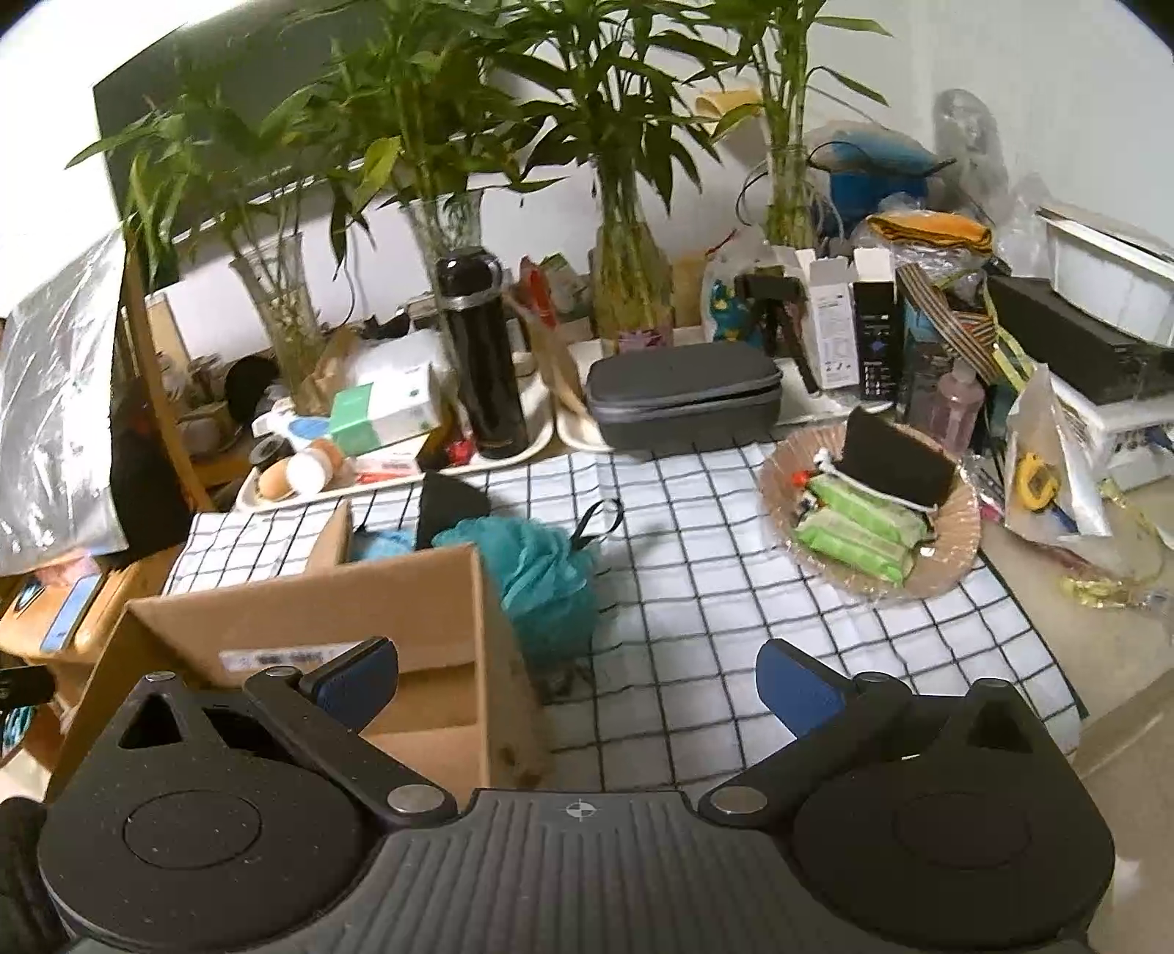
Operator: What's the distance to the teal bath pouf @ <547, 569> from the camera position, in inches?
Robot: 14.9 inches
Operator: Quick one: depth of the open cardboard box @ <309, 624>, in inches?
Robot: 11.3 inches
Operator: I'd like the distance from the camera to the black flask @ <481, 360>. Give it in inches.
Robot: 22.0 inches
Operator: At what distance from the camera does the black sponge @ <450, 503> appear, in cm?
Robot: 51.4 centimetres
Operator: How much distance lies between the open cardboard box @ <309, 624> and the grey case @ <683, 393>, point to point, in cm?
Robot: 39.8 centimetres
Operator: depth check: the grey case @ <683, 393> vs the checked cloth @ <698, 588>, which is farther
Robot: the grey case
